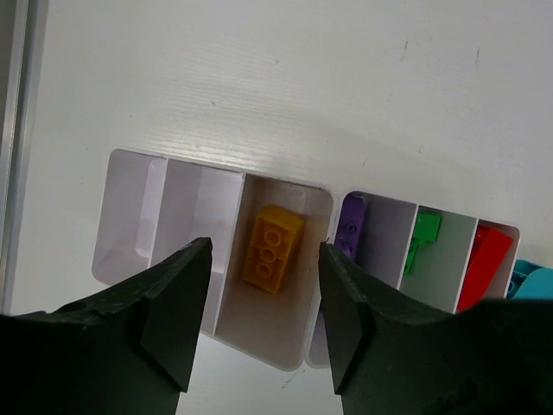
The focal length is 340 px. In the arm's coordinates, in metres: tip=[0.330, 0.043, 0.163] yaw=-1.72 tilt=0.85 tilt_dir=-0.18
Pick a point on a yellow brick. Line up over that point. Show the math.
Yellow brick: pixel (274, 247)
Where the gripper would land: (264, 231)
Offset right in the picture ~ 0.007 m
Offset up in the picture ~ -0.011 m
Picture right, in the arm's axes = (cos(yaw), sin(yaw)) = (cos(-1.72), sin(-1.72)) = (-0.149, -0.989)
Picture up, in the arm's axes = (-sin(yaw), cos(yaw)) = (0.989, -0.149)
Move = offset right * picture right + offset up * picture up = 0.007 * (-0.149, -0.989) + (-0.011) * (0.989, -0.149) = (-0.012, -0.005) m
New position = tip + move = (0.330, 0.043) + (-0.012, -0.005) = (0.318, 0.038) m
Length of the move = sqrt((-0.012)**2 + (-0.005)**2) = 0.013 m
Lined up before moving (within 0.02 m)? 0.013 < 0.02, so yes
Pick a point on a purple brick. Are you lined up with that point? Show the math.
Purple brick: pixel (350, 226)
Where the gripper would land: (264, 231)
Offset right in the picture ~ 0.065 m
Offset up in the picture ~ 0.001 m
Picture right, in the arm's axes = (cos(yaw), sin(yaw)) = (cos(-1.72), sin(-1.72)) = (-0.149, -0.989)
Picture up, in the arm's axes = (-sin(yaw), cos(yaw)) = (0.989, -0.149)
Move = offset right * picture right + offset up * picture up = 0.065 * (-0.149, -0.989) + 0.001 * (0.989, -0.149) = (-0.009, -0.064) m
New position = tip + move = (0.330, 0.043) + (-0.009, -0.064) = (0.321, -0.021) m
Length of the move = sqrt((-0.009)**2 + (-0.064)**2) = 0.065 m
Lined up (within 0.02 m)? 0.065 >= 0.02, so no
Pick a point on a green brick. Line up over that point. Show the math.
Green brick: pixel (422, 238)
Where the gripper would land: (264, 231)
Offset right in the picture ~ 0.117 m
Offset up in the picture ~ -0.007 m
Picture right, in the arm's axes = (cos(yaw), sin(yaw)) = (cos(-1.72), sin(-1.72)) = (-0.149, -0.989)
Picture up, in the arm's axes = (-sin(yaw), cos(yaw)) = (0.989, -0.149)
Move = offset right * picture right + offset up * picture up = 0.117 * (-0.149, -0.989) + (-0.007) * (0.989, -0.149) = (-0.024, -0.115) m
New position = tip + move = (0.330, 0.043) + (-0.024, -0.115) = (0.306, -0.072) m
Length of the move = sqrt((-0.024)**2 + (-0.115)**2) = 0.117 m
Lined up before moving (within 0.02 m)? 0.117 >= 0.02, so no
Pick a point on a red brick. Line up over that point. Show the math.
Red brick: pixel (486, 260)
Where the gripper would land: (264, 231)
Offset right in the picture ~ 0.156 m
Offset up in the picture ~ -0.021 m
Picture right, in the arm's axes = (cos(yaw), sin(yaw)) = (cos(-1.72), sin(-1.72)) = (-0.149, -0.989)
Picture up, in the arm's axes = (-sin(yaw), cos(yaw)) = (0.989, -0.149)
Move = offset right * picture right + offset up * picture up = 0.156 * (-0.149, -0.989) + (-0.021) * (0.989, -0.149) = (-0.044, -0.151) m
New position = tip + move = (0.330, 0.043) + (-0.044, -0.151) = (0.286, -0.108) m
Length of the move = sqrt((-0.044)**2 + (-0.151)**2) = 0.157 m
Lined up before moving (within 0.02 m)? 0.157 >= 0.02, so no
